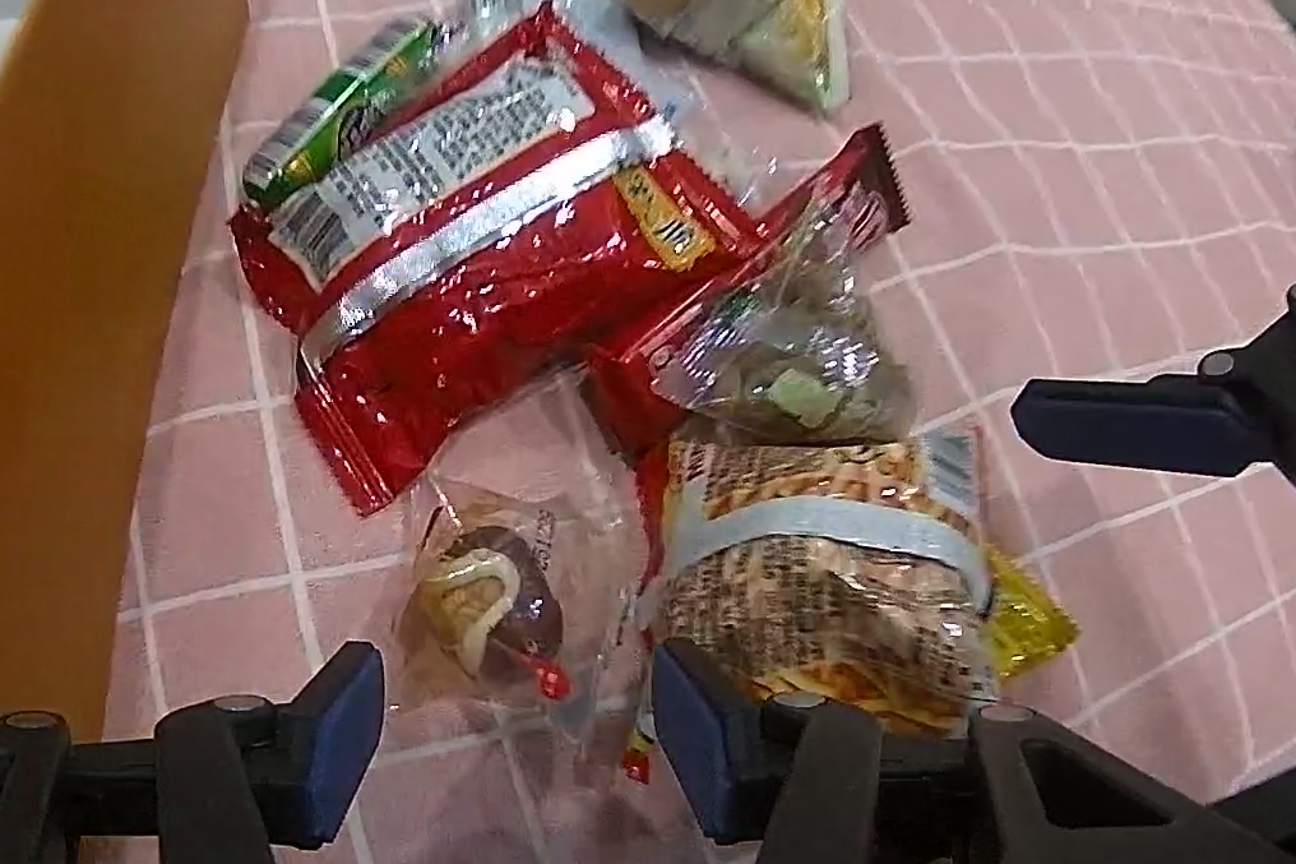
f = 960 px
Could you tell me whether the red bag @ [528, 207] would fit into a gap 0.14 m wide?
yes
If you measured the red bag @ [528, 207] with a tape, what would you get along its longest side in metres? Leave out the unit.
0.113
